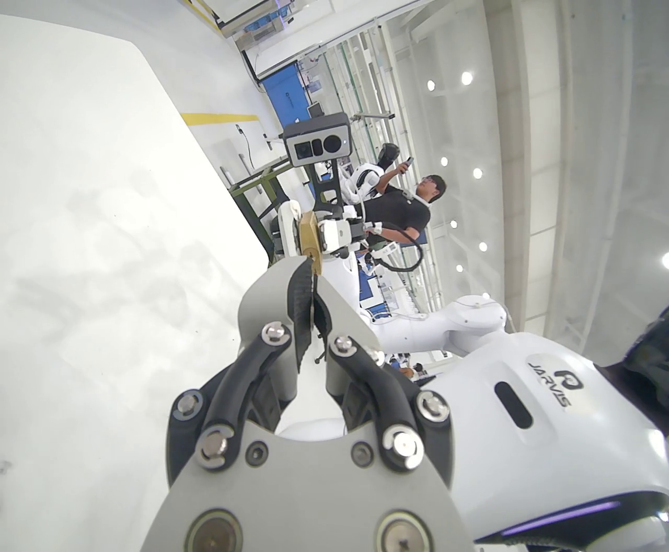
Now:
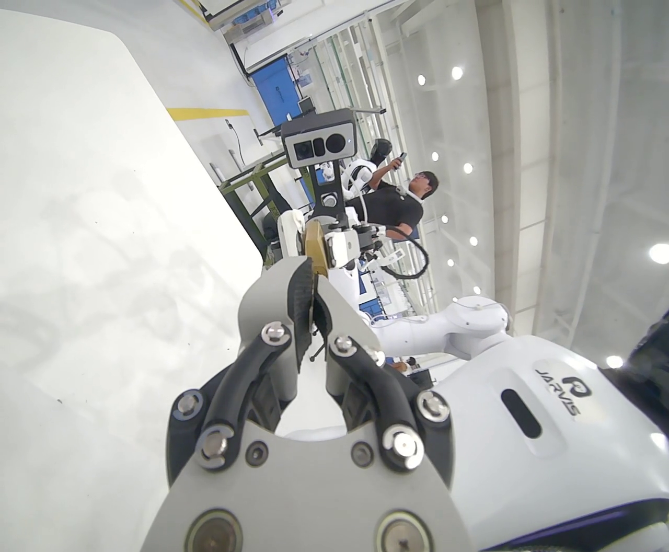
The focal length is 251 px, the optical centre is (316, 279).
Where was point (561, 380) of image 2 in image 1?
[553, 373]
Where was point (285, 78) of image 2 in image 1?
[295, 84]
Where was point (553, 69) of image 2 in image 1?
[563, 74]
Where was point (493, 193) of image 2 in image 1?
[503, 198]
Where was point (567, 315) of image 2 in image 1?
[579, 323]
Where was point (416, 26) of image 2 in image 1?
[426, 33]
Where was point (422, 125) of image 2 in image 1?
[431, 130]
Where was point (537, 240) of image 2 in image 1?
[547, 246]
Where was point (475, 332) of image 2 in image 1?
[473, 329]
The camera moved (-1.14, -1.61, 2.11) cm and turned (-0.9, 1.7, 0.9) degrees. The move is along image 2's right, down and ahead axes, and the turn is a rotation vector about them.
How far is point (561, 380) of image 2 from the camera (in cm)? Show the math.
Match in image 1: (553, 373)
Lens distortion: too large to triangulate
Estimated depth ≈ 31.5 cm
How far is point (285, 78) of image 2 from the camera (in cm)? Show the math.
Match in image 1: (295, 84)
Lens distortion: too large to triangulate
Estimated depth ≈ 484.2 cm
